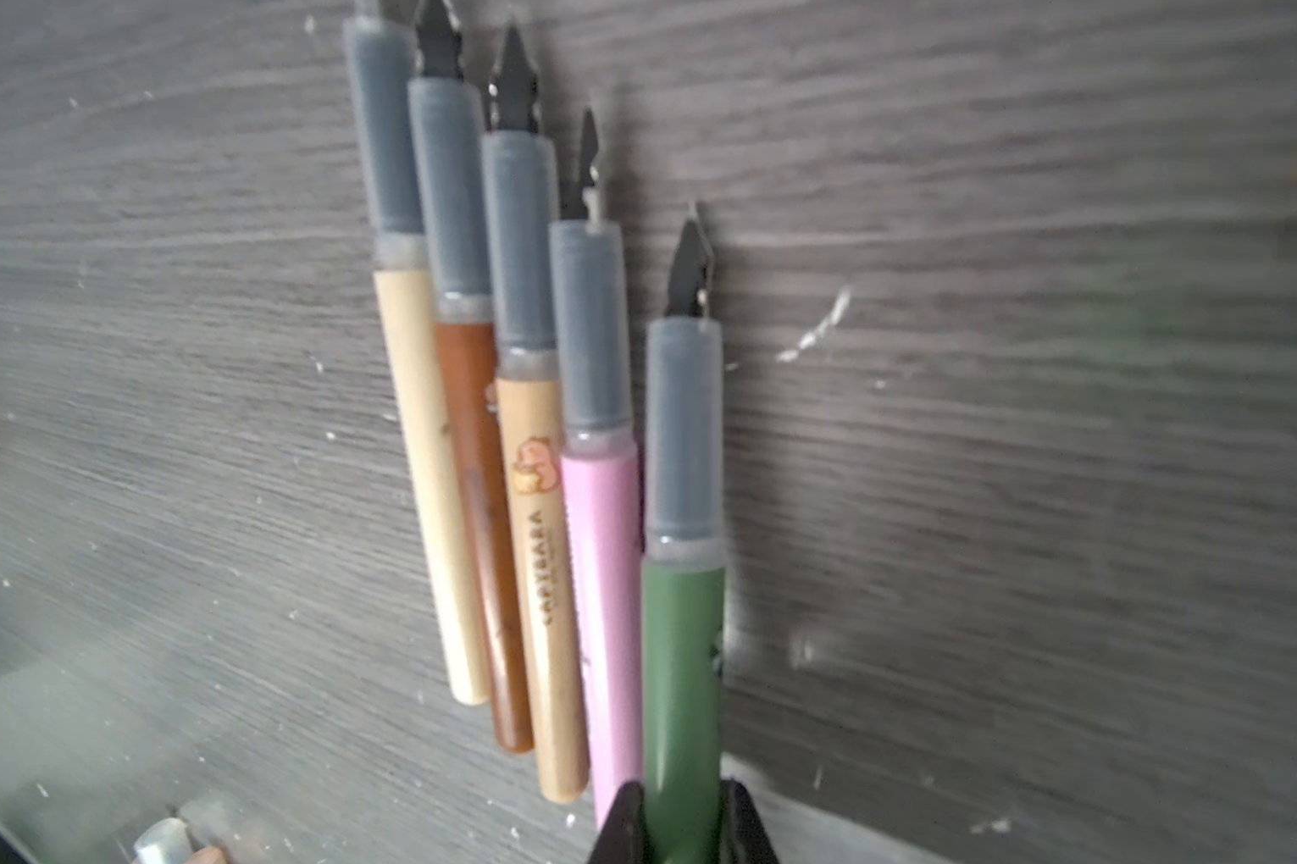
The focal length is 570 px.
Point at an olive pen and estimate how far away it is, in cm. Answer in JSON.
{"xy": [684, 565], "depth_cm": 7.7}
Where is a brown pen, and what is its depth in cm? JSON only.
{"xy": [446, 113], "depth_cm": 8.4}
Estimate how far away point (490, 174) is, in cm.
8.2
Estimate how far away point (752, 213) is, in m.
0.076
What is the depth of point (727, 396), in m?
0.086
